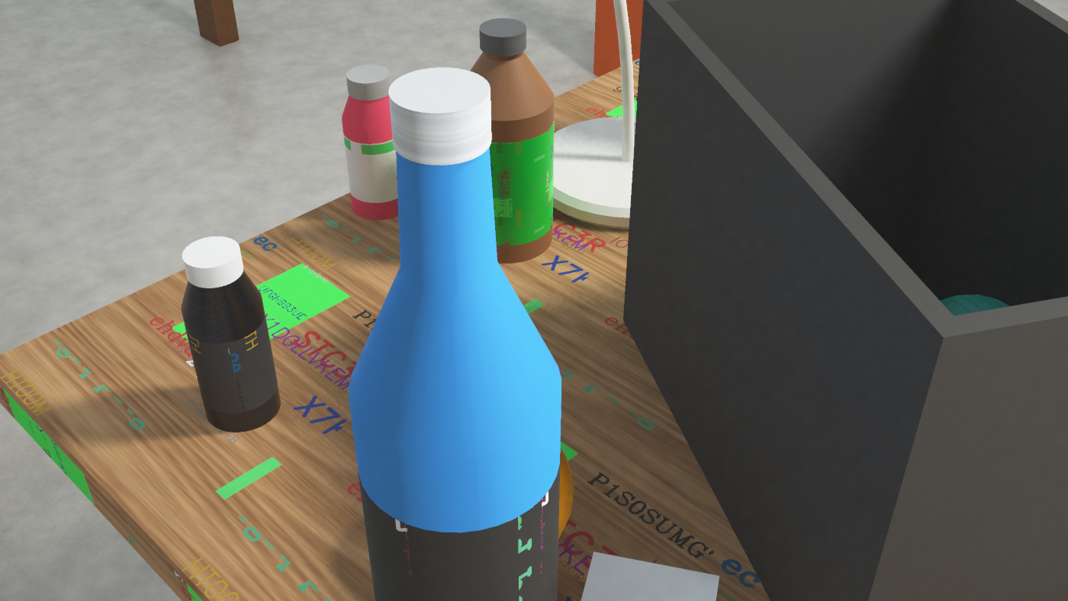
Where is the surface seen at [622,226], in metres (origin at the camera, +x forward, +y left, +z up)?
(0.809, -0.064, 0.053)

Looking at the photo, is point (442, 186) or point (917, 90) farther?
point (917, 90)

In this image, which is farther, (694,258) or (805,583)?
(694,258)

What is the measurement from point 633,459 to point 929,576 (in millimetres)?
208

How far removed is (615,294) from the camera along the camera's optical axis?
75.2 centimetres

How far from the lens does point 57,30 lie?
114.95 inches

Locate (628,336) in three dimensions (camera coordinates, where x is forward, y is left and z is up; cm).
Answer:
(71.5, -6.1, -2.3)

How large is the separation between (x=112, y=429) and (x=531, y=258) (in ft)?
0.98

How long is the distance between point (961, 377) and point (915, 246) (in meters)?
0.37

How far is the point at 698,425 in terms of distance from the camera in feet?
2.02

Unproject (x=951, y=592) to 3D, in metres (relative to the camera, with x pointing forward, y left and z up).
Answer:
(0.459, -0.172, -0.120)

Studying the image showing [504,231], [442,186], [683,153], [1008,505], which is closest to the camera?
[442,186]

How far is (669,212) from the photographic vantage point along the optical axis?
1.997ft

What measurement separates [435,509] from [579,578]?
7.81 inches

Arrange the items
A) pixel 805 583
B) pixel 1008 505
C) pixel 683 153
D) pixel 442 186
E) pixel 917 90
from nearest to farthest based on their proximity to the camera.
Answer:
1. pixel 442 186
2. pixel 1008 505
3. pixel 805 583
4. pixel 683 153
5. pixel 917 90

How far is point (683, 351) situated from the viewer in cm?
62.0

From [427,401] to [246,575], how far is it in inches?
9.85

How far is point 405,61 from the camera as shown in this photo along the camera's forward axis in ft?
9.09

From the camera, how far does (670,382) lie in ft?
2.14

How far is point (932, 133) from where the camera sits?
687 millimetres

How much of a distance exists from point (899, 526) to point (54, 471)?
149.8cm

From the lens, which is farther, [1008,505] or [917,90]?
[917,90]

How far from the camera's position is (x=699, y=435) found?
0.62 meters
